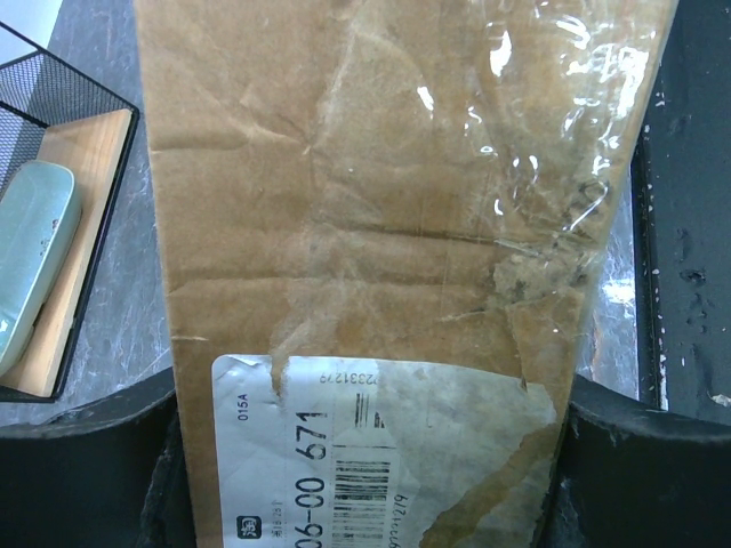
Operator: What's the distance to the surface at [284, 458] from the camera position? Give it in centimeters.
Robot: roughly 8.0 centimetres
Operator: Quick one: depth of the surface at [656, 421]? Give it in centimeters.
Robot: roughly 6.8 centimetres
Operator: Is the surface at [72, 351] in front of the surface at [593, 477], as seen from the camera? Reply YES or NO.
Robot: NO
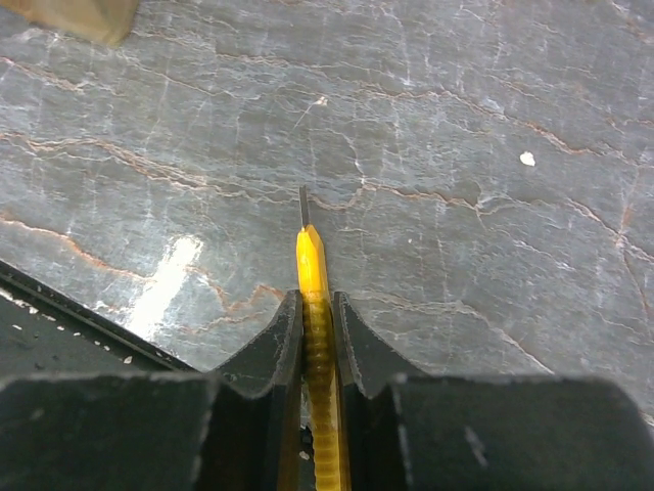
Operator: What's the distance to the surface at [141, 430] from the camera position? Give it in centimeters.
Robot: roughly 3.2 centimetres
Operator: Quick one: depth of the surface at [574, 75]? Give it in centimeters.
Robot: roughly 19.4 centimetres
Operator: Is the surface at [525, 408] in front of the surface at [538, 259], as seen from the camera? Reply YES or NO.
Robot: YES
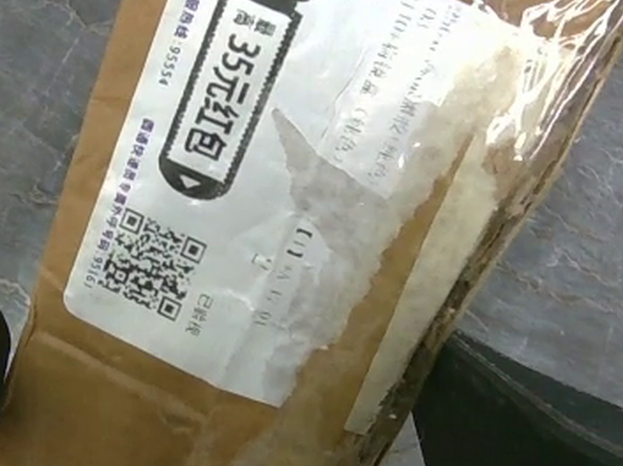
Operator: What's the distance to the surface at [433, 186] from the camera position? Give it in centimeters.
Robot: roughly 12.0 centimetres
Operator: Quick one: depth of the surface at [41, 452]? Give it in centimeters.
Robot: roughly 12.9 centimetres
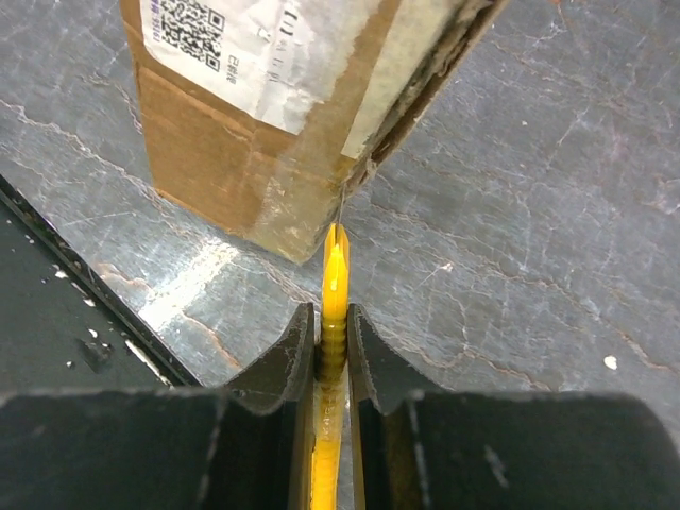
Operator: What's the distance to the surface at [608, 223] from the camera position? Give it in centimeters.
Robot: roughly 22.7 centimetres
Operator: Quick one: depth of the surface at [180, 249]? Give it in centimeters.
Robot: roughly 19.9 centimetres
